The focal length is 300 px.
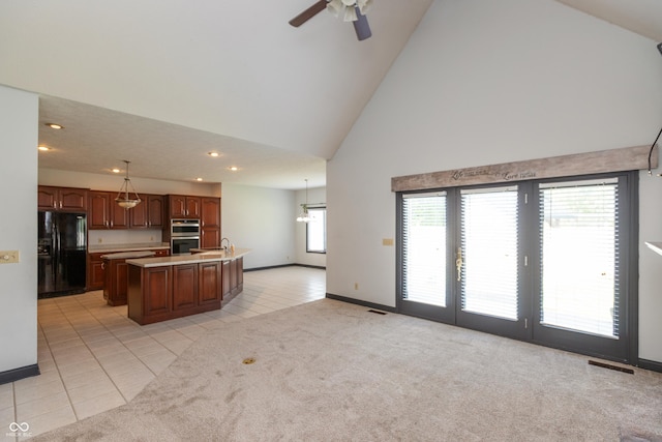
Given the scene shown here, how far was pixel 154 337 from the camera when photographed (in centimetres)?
403

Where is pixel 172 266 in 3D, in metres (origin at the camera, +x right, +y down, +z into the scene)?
(-2.53, 0.73, 4.84)

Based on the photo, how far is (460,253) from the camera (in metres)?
4.39

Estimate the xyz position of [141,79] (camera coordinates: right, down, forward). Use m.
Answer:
(-2.03, -1.51, 3.25)

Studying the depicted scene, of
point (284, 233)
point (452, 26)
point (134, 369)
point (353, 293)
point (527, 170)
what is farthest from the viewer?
point (284, 233)

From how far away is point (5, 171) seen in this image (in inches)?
112

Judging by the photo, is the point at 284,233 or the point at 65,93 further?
the point at 284,233

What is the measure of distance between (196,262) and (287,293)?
2.22m

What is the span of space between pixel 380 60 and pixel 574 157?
3.05 meters

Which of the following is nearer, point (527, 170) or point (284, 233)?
point (527, 170)

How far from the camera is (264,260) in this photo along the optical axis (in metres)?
10.1

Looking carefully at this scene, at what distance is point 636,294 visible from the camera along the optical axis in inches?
124

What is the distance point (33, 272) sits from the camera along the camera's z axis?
304cm

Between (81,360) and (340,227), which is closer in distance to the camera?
(81,360)

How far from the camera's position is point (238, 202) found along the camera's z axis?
369 inches

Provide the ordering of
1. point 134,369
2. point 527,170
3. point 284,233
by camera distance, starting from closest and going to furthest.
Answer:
point 134,369 → point 527,170 → point 284,233

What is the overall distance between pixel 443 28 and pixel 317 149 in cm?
270

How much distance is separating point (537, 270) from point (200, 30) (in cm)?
471

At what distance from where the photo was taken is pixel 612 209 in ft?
10.9

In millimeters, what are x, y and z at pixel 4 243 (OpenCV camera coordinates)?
(-3061, 213, 2850)

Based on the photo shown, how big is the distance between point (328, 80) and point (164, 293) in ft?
13.4

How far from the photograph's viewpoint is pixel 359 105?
535 cm

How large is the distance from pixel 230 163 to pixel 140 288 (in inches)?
112
